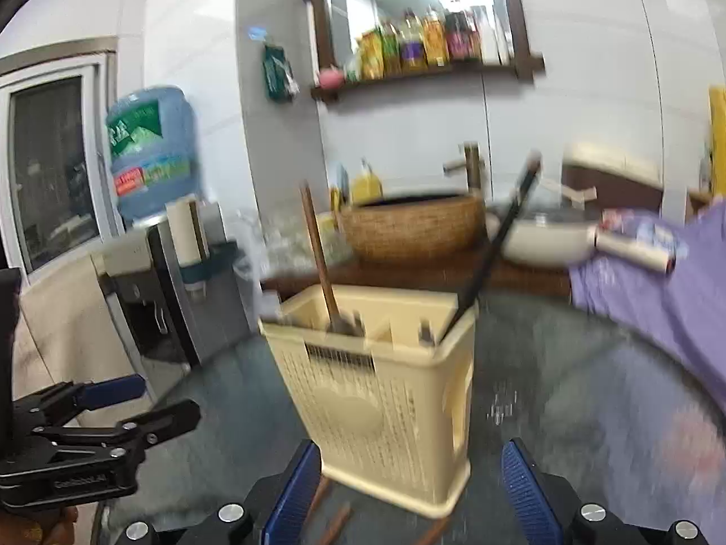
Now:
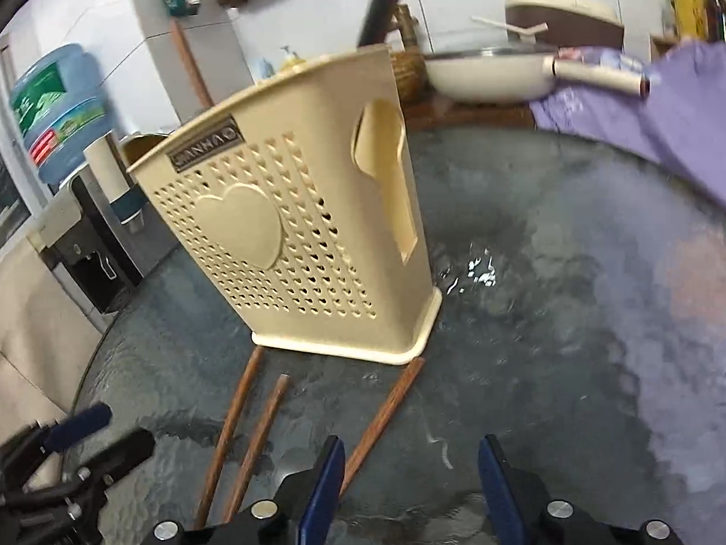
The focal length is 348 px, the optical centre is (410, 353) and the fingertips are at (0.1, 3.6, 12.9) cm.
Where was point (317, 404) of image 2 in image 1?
[369, 535]
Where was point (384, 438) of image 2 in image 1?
out of view
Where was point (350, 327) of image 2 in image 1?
[405, 487]
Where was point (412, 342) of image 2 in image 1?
[445, 500]
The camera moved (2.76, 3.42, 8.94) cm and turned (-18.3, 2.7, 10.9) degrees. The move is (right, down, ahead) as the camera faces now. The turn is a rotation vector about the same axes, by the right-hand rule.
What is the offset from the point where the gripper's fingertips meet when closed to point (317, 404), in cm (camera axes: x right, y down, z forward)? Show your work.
In image 1: (369, 535)
Lens distortion: significant, but it mostly cancels in the depth
With the camera's turn undone = (369, 535) rotated by (18.3, -2.7, -10.9) degrees = (379, 416)
Shift in x = 379 - 317 = 62 px
Pixels from centre = 379 - 410 = -31 px
Depth = (focal length * move right - pixels from centre * move ahead) / shift = (348 * 2.76 - (-31) * 8.94) / 62 = (960.48 - (-277.14)) / 62 = 1237.62 / 62 = 20.0 cm
Right of the camera ≈ -5.5 cm
Down from the camera ≈ 3.1 cm
Offset = (right, down, depth) - fingertips = (-5.5, 3.1, 20.0) - (0.1, 3.6, 12.9) = (-5.6, -0.5, 7.1) cm
Would the fingertips close on that exact spot? no
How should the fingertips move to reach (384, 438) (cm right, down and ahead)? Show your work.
In image 1: out of view, so can't triangulate
Depth by eye ≈ 17.2 cm
Right of the camera = (x - centre x) * depth / focal length = (384 - 410) * 17.2 / 348 = -1.3 cm
Down from the camera = (y - centre y) * depth / focal length = (438 - 353) * 17.2 / 348 = 4.2 cm
Offset = (right, down, depth) - fingertips = (-1.3, 4.2, 17.2) - (0.1, 3.6, 12.9) = (-1.4, 0.6, 4.3) cm
Would the fingertips close on that exact spot? no
